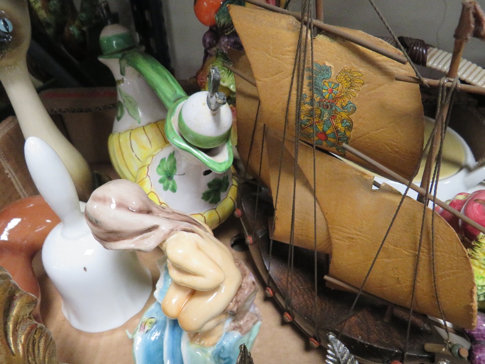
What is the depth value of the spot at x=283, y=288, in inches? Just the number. 16.3
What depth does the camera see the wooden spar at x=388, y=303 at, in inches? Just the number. 14.6
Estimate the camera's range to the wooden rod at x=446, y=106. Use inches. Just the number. 11.9
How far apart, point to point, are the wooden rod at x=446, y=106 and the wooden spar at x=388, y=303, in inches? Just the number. 5.9
